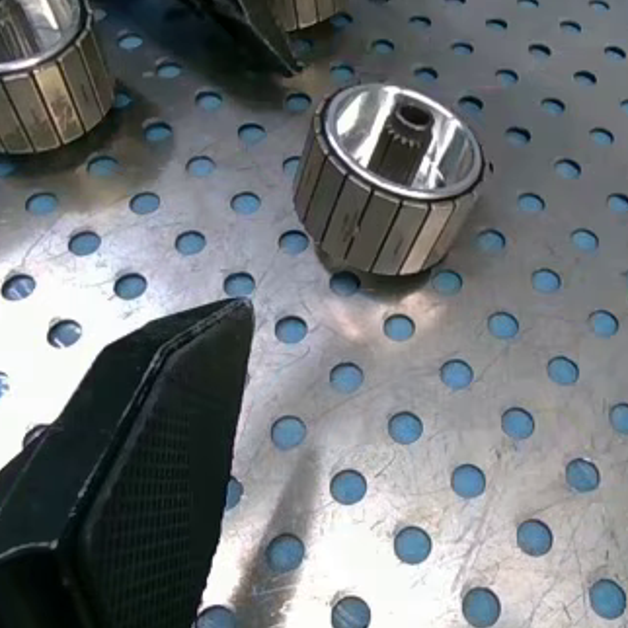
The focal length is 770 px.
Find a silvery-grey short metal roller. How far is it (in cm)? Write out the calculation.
Location: (389, 180)
Edges: (365, 269), (412, 90)
Size in the image = √((412 − 365)² + (269 − 90)²) = 185 px
True size ≈ 3.7 cm
Distance from the camera = focal length × true size ÷ size in the image = 770 × 3.7 ÷ 185 = 15.4 cm
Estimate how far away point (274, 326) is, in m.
0.15
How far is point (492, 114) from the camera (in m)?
0.19
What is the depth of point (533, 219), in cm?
17.6
